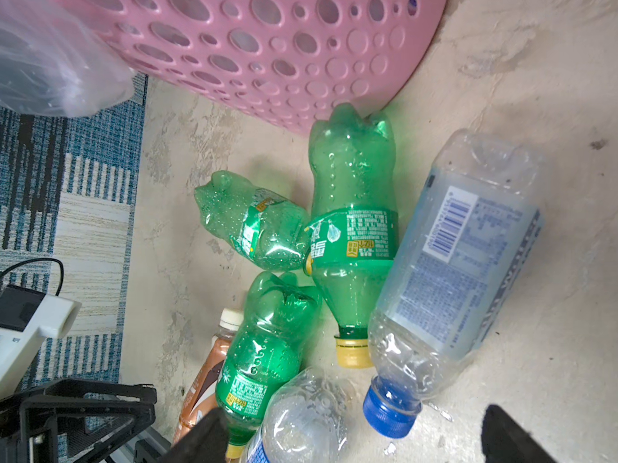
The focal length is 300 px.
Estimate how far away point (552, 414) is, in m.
0.162
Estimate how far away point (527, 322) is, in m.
0.173
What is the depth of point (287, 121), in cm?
24.0
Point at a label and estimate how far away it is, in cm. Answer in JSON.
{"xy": [354, 233], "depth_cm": 18.4}
